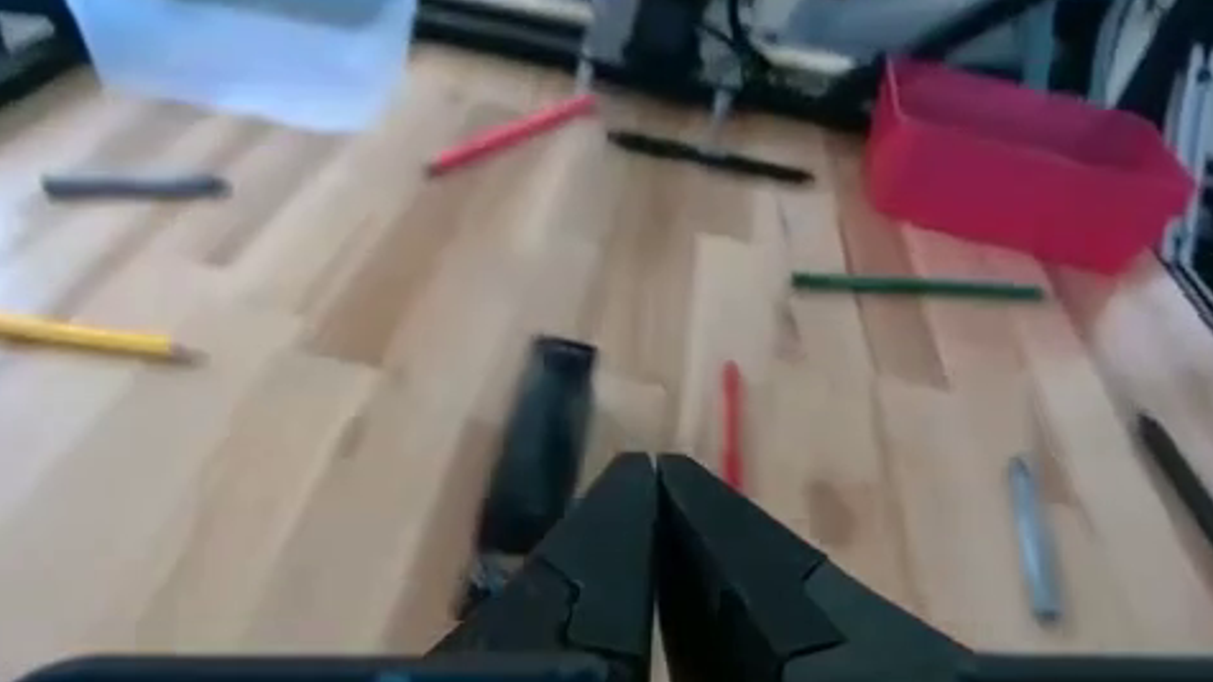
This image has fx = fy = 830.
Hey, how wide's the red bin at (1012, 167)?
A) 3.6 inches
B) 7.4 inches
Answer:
B
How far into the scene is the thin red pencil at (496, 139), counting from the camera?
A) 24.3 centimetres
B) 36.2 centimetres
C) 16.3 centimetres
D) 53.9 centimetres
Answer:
D
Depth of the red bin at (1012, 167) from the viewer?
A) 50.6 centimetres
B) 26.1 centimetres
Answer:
A
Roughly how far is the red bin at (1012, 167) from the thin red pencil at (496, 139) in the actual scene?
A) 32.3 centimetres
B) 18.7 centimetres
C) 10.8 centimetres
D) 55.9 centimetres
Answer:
A
